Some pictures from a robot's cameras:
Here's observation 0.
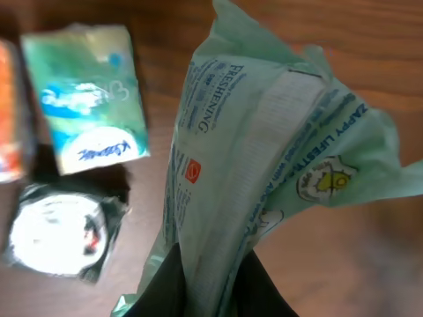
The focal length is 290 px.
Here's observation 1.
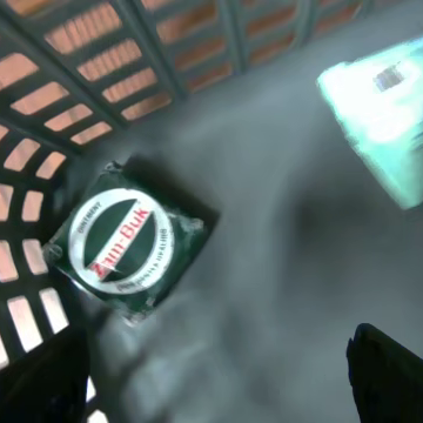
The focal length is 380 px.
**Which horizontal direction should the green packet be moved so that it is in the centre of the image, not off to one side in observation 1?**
right

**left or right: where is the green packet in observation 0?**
left

